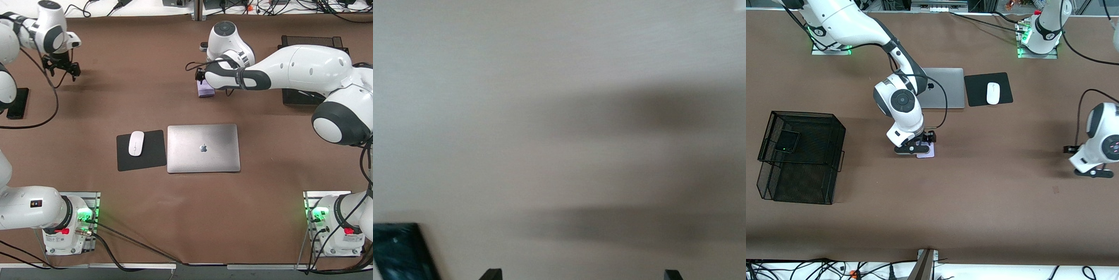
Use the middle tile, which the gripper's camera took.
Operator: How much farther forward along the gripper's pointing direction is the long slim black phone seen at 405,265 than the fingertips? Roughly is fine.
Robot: 11 cm.
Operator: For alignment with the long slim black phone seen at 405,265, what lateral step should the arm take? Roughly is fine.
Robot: Left: 19 cm.
